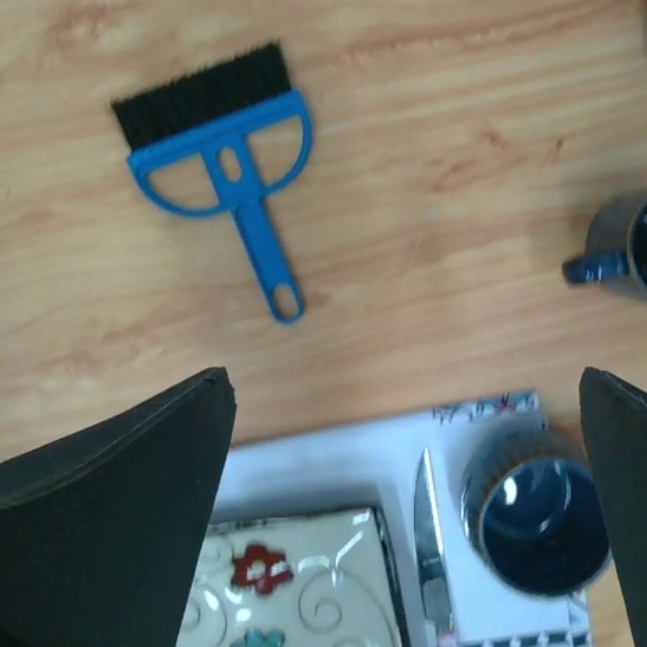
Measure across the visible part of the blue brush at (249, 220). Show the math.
True size ≈ 15.3 cm
Edge pixels: (194, 74), (288, 322)
Apparent size = √((288 - 194)² + (322 - 74)²) = 265 px
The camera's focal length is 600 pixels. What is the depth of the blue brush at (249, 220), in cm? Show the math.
Distance from the camera = focal length × true size / apparent size = 600 × 15.3 / 265 = 34.6 cm
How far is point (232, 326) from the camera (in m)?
0.359
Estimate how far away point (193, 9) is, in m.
0.341
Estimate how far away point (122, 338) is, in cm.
35.8
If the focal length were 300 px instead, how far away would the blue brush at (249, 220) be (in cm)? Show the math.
Distance from the camera = focal length × true size / apparent size = 300 × 15.3 / 265 = 17.3 cm
